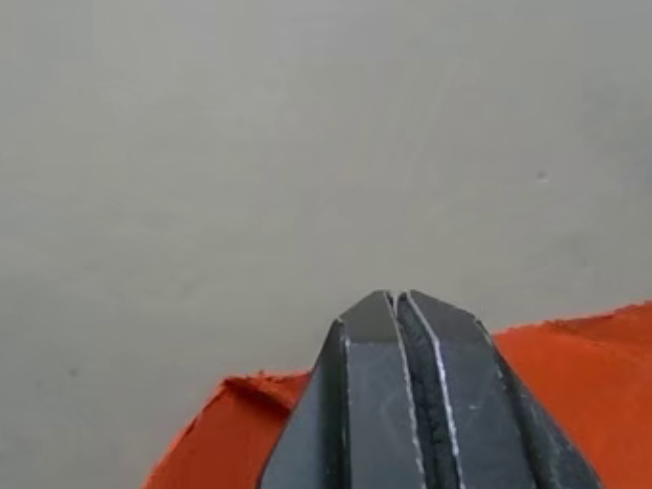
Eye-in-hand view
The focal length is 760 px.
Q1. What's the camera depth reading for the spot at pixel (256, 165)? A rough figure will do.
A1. Approximately 134 millimetres.

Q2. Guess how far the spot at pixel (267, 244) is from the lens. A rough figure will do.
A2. Somewhere near 124 millimetres.

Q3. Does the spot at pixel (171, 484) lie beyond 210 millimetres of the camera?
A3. nope

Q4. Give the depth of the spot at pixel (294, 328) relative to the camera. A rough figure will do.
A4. 115 millimetres from the camera.

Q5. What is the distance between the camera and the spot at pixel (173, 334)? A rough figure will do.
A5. Estimated at 113 millimetres.

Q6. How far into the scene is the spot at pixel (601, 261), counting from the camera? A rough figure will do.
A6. Looks like 130 millimetres.

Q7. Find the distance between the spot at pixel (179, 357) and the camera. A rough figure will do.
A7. I'd estimate 111 millimetres.

